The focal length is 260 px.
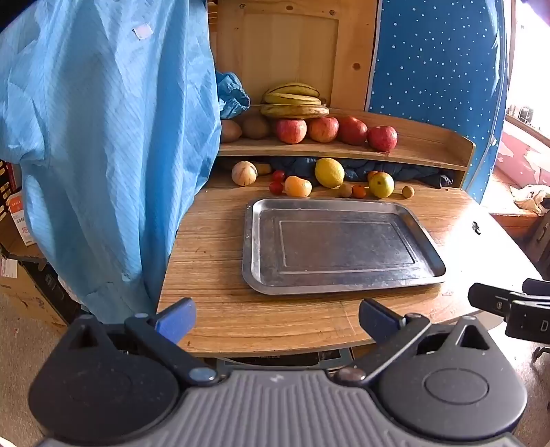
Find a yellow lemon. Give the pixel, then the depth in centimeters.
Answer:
[329, 173], 47.1 centimeters

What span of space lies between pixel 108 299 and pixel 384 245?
1.628 ft

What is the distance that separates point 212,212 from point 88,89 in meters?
0.278

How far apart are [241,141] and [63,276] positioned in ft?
1.456

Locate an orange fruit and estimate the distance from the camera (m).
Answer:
[297,186], 0.439 m

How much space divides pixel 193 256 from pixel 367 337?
246 mm

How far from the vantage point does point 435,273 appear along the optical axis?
0.329 metres

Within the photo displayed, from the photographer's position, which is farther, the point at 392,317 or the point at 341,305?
the point at 341,305

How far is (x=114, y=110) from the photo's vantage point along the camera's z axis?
0.702 ft

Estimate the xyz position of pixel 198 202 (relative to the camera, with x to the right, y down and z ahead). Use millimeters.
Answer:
(-141, -63, 437)

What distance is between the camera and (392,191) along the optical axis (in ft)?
1.537

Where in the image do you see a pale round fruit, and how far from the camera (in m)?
(244,173), 0.466 m

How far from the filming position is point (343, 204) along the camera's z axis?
17.25 inches

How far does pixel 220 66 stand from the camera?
0.454 m

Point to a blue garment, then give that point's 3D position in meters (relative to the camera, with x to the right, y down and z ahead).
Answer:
(103,144), at (-0.197, -0.105, 0.225)

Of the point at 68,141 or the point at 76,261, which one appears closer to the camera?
the point at 68,141

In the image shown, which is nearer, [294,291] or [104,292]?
[294,291]

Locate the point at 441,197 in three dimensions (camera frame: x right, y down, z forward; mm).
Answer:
(393, -96, 514)

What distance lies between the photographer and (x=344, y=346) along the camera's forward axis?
0.830ft

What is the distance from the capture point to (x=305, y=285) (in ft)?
1.016

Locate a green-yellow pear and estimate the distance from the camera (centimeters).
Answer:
(382,185), 45.3 centimeters

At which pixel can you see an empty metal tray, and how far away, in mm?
[254,241], 352 mm

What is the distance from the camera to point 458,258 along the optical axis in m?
0.359
